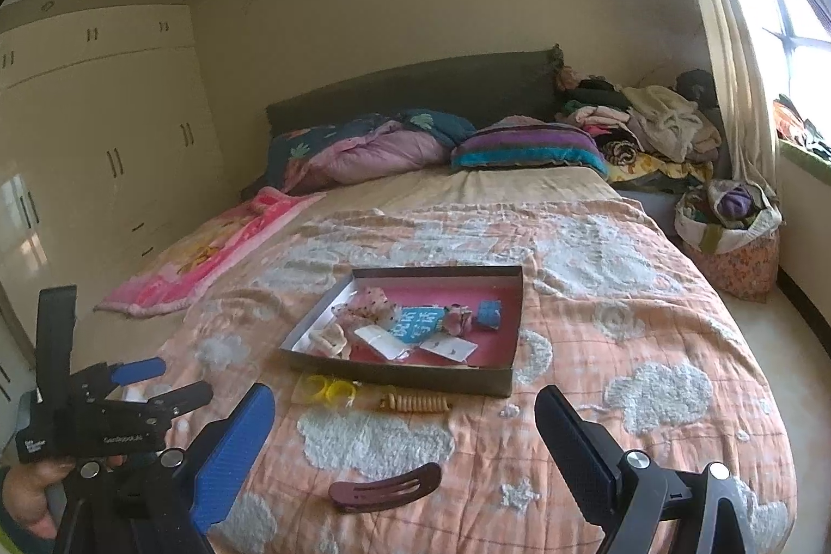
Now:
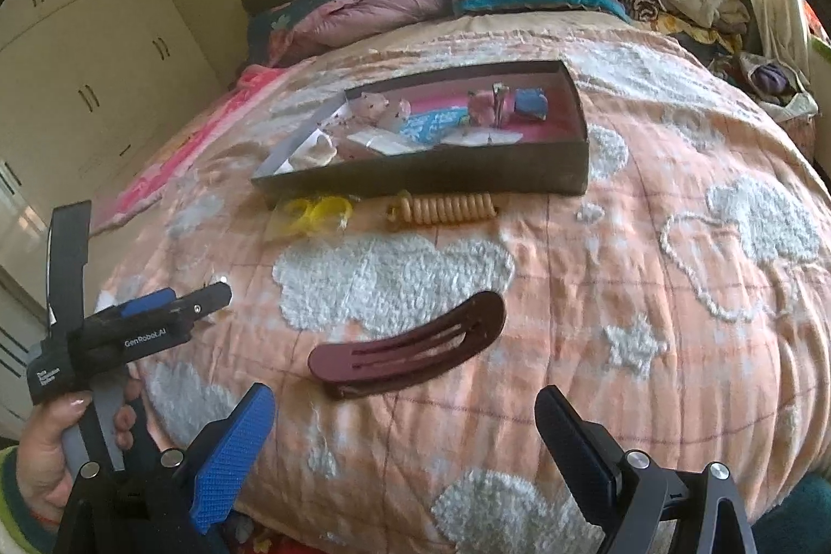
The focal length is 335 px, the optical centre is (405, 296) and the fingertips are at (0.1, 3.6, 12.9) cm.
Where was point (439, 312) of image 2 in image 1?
[407, 470]
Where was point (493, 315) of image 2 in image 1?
[434, 478]
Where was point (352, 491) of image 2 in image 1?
out of view
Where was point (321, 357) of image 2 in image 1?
[335, 489]
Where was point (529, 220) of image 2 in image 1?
[468, 415]
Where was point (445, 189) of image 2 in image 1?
[418, 387]
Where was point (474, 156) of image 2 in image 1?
[438, 373]
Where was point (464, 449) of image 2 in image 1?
[414, 544]
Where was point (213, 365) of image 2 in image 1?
[251, 479]
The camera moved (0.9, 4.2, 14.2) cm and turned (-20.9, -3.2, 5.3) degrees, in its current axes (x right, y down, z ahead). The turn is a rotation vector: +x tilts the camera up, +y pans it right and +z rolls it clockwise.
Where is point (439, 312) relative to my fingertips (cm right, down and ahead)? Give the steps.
In image 1: (407, 470)
Lens distortion: too large to triangulate
Estimated depth ≈ 19.1 cm
Right of the camera = (x - centre x) · depth / focal length = (439 - 405) · 19.1 / 335 = 1.9 cm
Down from the camera = (y - centre y) · depth / focal length = (312 - 296) · 19.1 / 335 = 0.9 cm
From the fingertips = (right, down, depth) - fingertips = (1.9, 0.9, 19.1) - (0.1, 3.6, 12.9) = (1.8, -2.7, 6.2) cm
Between the fingers? no
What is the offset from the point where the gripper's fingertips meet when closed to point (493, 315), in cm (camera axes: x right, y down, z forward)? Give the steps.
In image 1: (434, 478)
Lens distortion: too large to triangulate
Estimated depth ≈ 15.6 cm
Right of the camera = (x - centre x) · depth / focal length = (493 - 405) · 15.6 / 335 = 4.1 cm
Down from the camera = (y - centre y) · depth / focal length = (315 - 296) · 15.6 / 335 = 0.9 cm
From the fingertips = (right, down, depth) - fingertips = (4.1, 0.9, 15.6) - (0.1, 3.6, 12.9) = (4.0, -2.7, 2.7) cm
Between the fingers? no
